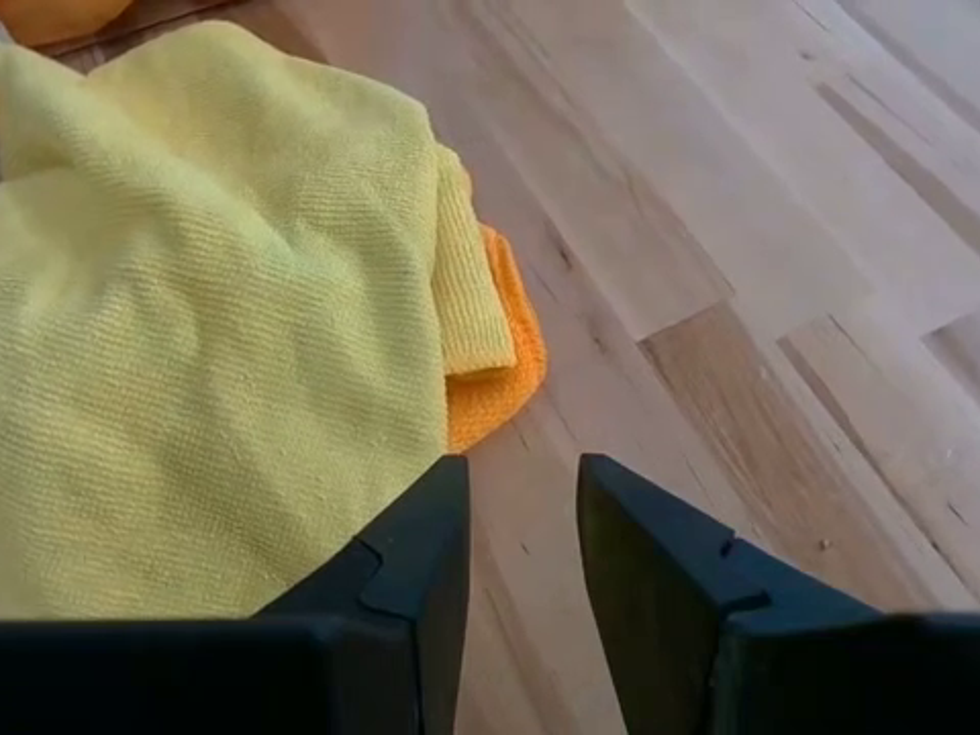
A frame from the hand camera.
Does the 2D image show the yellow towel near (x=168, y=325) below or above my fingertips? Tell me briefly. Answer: The yellow towel near (x=168, y=325) appears above the fingertips in the 2D image.
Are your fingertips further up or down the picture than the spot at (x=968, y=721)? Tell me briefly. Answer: The fingertips are further up in the picture.
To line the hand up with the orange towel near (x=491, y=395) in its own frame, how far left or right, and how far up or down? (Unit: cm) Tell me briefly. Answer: The gripper should go 0.5 cm left and 2.3 cm down.
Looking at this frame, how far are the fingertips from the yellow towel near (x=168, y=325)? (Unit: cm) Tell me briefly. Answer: Close to 11.4 cm.
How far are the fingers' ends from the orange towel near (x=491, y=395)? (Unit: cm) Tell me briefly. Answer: 9.5 cm away.
